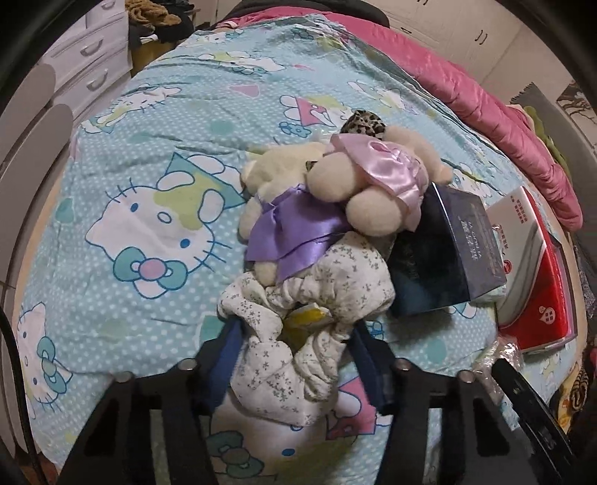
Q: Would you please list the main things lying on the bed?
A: Plush toys, a fabric ring, boxes, a pink quilt
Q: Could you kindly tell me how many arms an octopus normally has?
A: Eight arms
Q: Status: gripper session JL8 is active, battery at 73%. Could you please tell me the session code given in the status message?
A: The session code is JL8.
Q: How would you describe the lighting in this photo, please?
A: Soft, fairly even indoor light
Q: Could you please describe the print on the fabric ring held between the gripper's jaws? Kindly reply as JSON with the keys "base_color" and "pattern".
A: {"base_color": "white", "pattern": "small floral sprigs"}
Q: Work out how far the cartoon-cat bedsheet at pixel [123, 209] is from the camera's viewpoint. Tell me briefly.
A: 4.8 inches or so.
